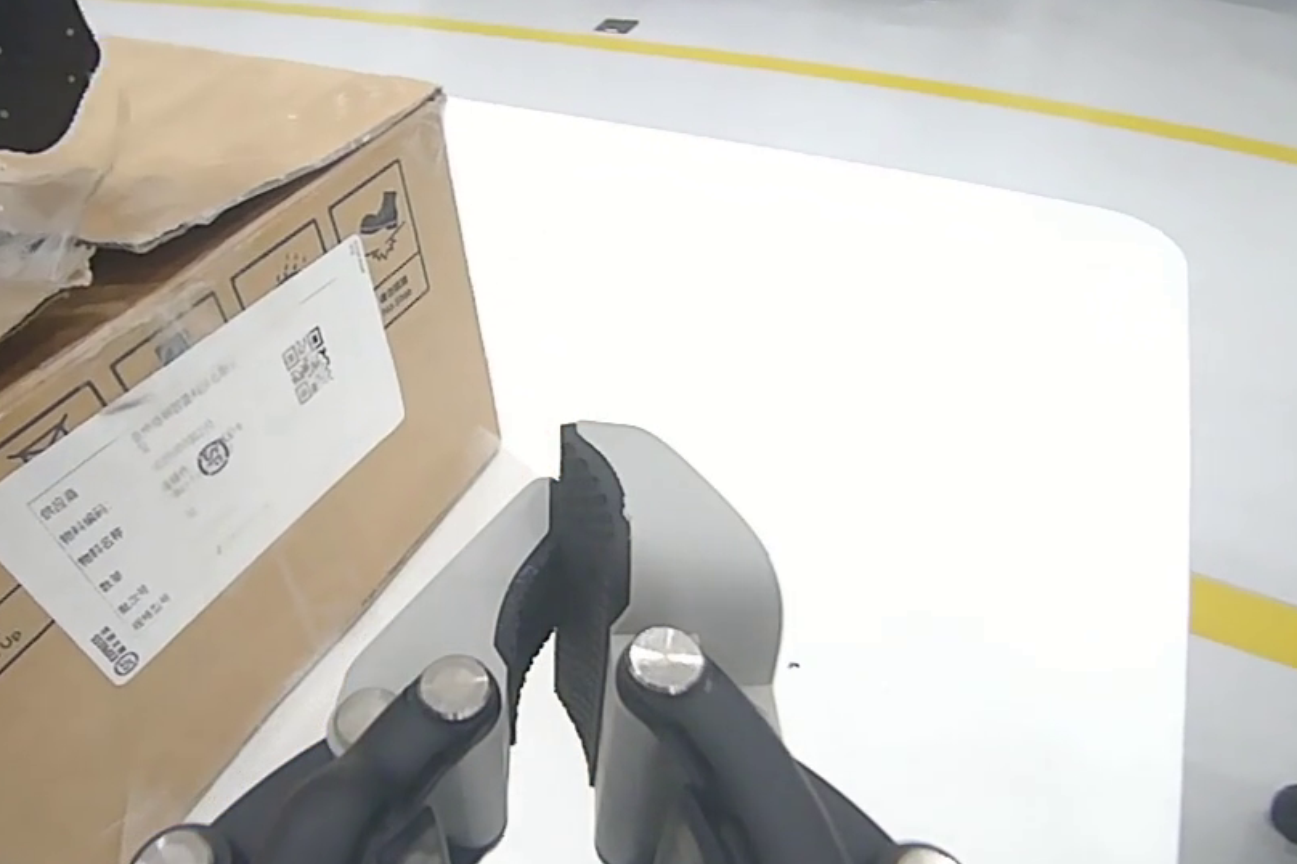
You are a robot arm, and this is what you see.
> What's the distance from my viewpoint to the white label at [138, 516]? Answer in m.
0.204 m
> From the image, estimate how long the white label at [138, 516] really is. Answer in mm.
126 mm
